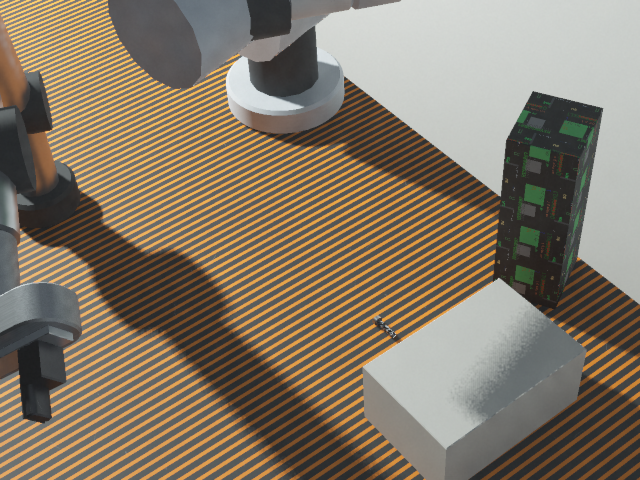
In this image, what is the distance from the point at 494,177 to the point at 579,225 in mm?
732

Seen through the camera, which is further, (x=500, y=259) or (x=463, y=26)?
(x=463, y=26)

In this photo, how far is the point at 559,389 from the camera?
95.6cm

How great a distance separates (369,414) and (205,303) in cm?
22.2

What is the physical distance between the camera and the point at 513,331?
0.960m

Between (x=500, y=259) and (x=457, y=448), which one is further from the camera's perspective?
(x=500, y=259)

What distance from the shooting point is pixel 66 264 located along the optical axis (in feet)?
3.775

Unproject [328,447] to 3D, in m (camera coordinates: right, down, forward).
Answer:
(0.008, 0.187, 0.974)

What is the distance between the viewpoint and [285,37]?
117.9 centimetres

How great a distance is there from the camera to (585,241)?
165.7 centimetres

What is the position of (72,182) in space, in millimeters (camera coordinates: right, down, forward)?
(-273, -63, 1192)

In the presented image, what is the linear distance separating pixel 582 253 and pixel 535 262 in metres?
0.670

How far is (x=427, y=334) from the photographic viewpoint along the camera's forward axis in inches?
37.88

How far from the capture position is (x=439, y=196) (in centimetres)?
119.4

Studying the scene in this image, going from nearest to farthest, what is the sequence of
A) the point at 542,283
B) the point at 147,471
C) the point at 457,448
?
1. the point at 457,448
2. the point at 147,471
3. the point at 542,283

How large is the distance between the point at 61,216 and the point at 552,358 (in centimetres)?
56.1

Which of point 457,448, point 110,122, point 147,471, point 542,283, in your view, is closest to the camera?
point 457,448

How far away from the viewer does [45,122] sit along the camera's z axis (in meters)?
1.103

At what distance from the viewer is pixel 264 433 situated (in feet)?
3.242

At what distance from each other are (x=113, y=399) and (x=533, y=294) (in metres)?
0.421

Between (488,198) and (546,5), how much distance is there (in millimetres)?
420

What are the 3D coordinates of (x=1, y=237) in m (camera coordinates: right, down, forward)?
(-0.214, -0.002, 0.727)

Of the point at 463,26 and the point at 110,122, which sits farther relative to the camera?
the point at 463,26
